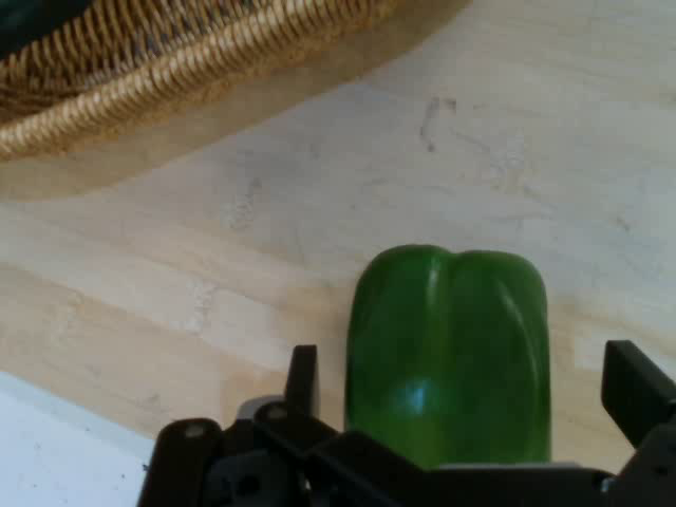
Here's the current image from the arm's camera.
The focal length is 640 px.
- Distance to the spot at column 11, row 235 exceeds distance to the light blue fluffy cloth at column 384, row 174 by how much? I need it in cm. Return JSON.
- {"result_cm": null}
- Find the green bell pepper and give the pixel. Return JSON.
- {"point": [449, 353]}
